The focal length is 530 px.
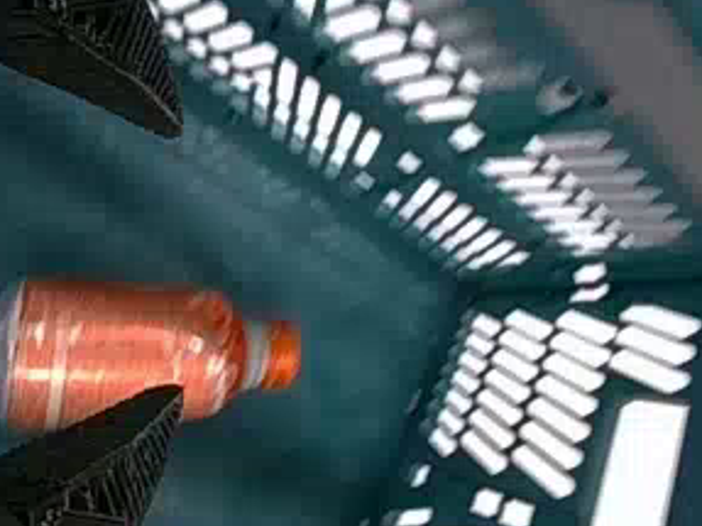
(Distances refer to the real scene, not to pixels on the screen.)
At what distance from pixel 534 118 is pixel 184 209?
20.7 centimetres

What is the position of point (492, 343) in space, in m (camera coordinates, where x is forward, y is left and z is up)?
(0.349, -0.095, -0.054)

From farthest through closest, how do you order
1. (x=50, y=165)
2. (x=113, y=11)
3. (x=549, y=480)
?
(x=50, y=165), (x=549, y=480), (x=113, y=11)

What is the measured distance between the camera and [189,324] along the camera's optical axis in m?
0.249

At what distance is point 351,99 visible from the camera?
0.849 feet

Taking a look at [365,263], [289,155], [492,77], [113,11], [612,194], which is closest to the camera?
[113,11]

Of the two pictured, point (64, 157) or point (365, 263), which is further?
point (365, 263)

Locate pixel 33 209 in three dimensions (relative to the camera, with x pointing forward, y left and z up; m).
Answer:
(0.288, 0.166, 0.028)

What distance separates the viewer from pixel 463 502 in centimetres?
29.9

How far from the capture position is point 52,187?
0.293m

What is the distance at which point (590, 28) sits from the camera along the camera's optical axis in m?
0.166

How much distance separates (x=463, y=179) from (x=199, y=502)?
23.6cm

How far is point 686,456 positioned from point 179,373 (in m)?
0.223

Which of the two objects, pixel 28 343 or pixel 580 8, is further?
pixel 28 343

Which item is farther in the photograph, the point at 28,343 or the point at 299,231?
the point at 299,231

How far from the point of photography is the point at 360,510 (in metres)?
0.351

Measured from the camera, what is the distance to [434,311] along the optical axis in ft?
1.294

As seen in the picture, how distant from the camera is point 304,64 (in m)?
0.252

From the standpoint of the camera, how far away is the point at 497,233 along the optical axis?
314mm

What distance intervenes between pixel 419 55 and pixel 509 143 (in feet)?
0.193

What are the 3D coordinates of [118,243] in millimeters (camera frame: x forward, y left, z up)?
(305, 129, 11)

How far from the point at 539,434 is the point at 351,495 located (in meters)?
0.136

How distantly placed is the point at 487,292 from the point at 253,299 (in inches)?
6.55
